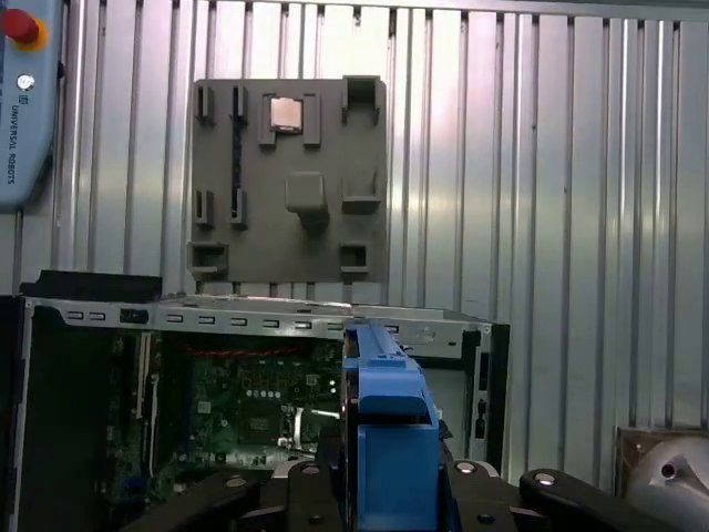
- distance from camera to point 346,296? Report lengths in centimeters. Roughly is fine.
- 47 centimeters.
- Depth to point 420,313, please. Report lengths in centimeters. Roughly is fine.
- 35 centimeters.
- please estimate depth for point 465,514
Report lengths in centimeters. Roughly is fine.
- 9 centimeters.
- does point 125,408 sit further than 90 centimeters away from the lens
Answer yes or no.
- No.
